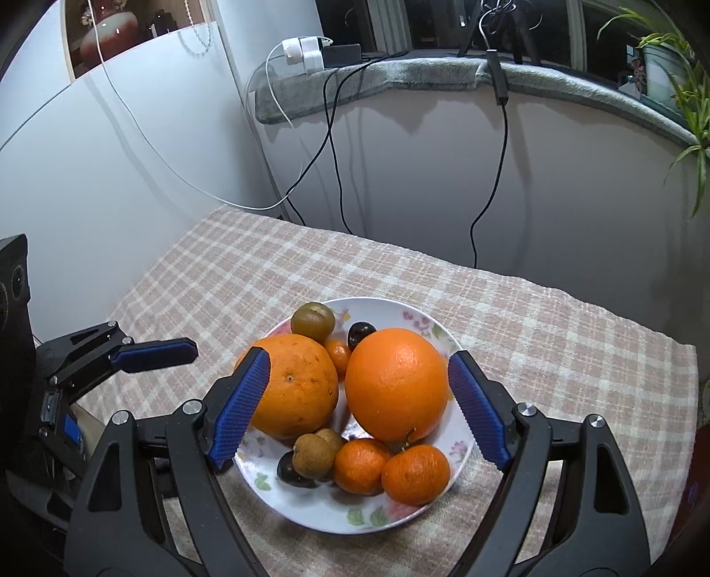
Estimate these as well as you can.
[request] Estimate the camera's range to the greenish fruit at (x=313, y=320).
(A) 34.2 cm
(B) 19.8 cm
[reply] B
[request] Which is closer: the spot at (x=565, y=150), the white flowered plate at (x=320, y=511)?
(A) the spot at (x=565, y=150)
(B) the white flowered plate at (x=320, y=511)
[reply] B
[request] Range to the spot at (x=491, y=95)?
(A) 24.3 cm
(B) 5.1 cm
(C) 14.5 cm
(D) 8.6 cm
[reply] A
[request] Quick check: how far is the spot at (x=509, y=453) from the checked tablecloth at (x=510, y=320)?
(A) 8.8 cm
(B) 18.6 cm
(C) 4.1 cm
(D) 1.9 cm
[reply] B
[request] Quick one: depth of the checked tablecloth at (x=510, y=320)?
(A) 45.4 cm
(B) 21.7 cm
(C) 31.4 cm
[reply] B
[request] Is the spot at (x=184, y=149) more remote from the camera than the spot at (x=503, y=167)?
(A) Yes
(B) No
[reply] A
